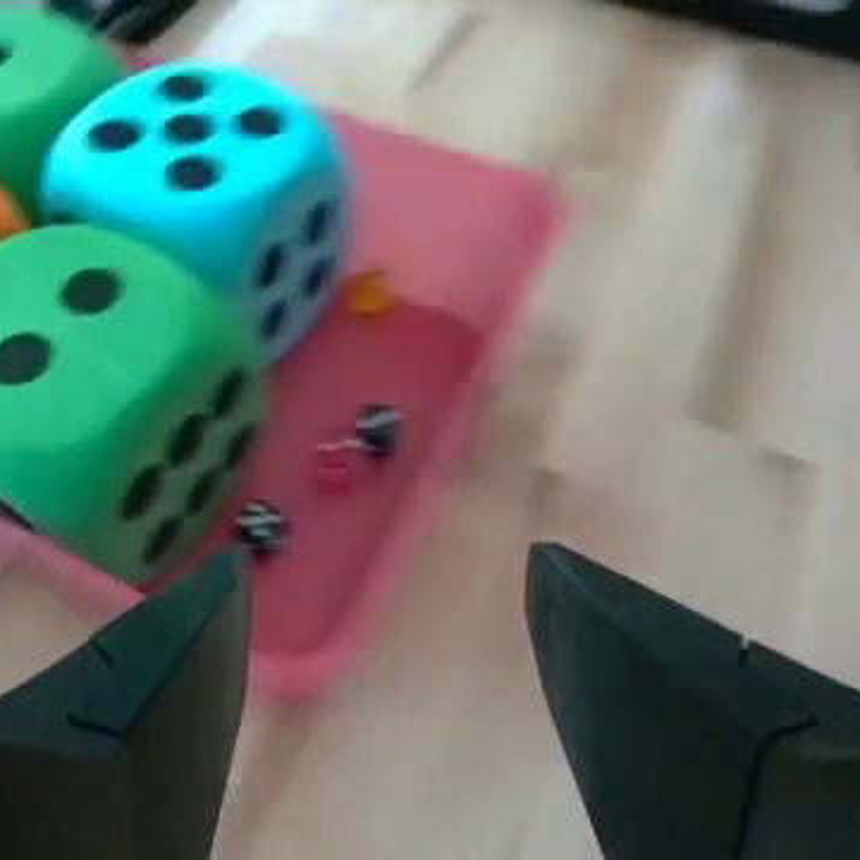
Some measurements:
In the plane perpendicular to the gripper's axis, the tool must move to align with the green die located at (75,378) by 7.2 centimetres left and 0.4 centimetres up.
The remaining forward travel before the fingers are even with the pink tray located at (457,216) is 19.2 centimetres.
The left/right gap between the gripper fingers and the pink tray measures 3.7 centimetres right.
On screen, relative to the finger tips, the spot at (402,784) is lower.
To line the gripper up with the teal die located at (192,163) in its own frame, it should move 5.1 centimetres left and 5.4 centimetres up.
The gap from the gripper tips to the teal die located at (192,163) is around 17.0 centimetres.
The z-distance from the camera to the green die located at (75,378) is 19.0 centimetres.
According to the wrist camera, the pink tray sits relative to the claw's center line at 3.5 centimetres up.
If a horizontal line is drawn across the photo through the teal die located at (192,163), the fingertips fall below it.
